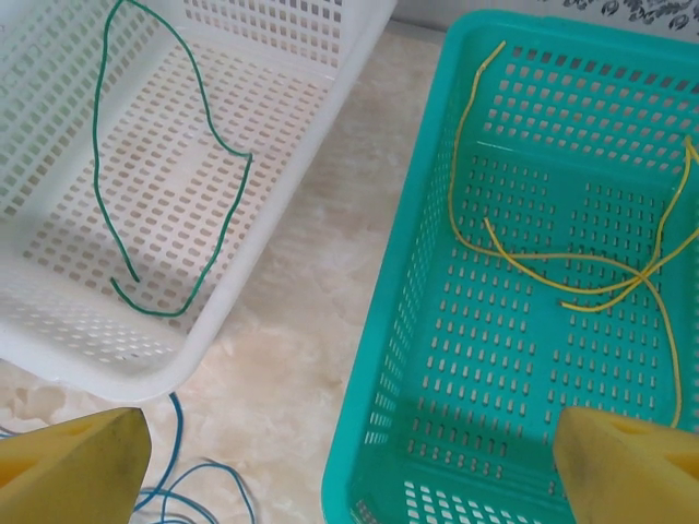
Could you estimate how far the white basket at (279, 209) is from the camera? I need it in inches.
9.8
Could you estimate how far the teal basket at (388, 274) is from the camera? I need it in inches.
9.3
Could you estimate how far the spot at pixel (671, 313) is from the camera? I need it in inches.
12.9
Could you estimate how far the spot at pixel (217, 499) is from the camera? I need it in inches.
11.6
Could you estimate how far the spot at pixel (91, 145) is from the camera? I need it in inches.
14.9
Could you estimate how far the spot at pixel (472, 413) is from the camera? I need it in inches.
12.1
